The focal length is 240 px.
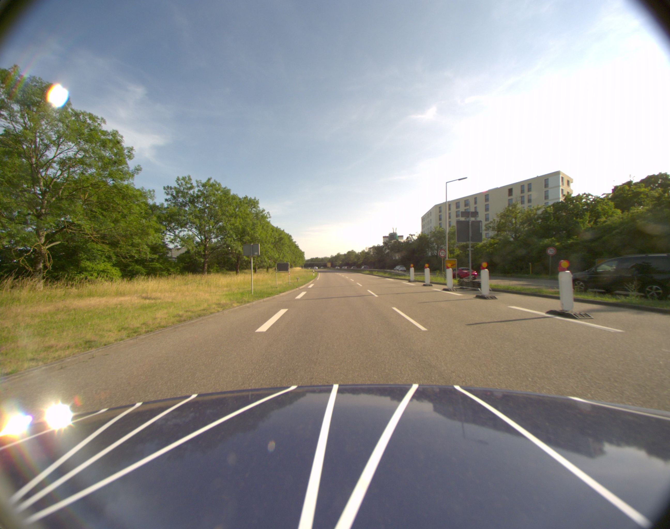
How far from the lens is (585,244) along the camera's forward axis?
880 inches

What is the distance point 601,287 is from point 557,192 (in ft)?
204

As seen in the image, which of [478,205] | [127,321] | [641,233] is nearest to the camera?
[127,321]

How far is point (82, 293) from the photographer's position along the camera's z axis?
11371 mm

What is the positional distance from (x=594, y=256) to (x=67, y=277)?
139 feet

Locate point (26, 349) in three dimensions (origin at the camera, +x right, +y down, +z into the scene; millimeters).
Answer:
(-6225, 1661, 4731)

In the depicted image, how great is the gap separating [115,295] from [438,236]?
168 ft

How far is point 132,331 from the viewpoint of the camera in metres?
5.98

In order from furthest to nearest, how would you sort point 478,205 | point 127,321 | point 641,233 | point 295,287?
point 478,205 > point 641,233 > point 295,287 > point 127,321

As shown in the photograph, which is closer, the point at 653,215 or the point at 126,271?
the point at 653,215

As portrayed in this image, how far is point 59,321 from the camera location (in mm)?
7155

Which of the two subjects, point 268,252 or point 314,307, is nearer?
point 314,307

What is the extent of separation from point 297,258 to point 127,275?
59564 mm

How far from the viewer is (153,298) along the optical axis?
11.6 meters

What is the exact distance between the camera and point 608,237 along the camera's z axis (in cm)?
2037

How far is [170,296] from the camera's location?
12549mm

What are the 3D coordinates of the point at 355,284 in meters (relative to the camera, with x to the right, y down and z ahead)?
(1.56, 1.46, 19.40)

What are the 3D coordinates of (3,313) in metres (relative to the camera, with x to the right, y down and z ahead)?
(-10.36, 1.43, 7.32)

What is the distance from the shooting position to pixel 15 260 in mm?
14624

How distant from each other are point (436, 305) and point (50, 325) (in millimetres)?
12275

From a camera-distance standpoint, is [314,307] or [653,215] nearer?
[314,307]

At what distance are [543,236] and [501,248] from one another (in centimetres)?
438

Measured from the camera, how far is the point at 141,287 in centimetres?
1321
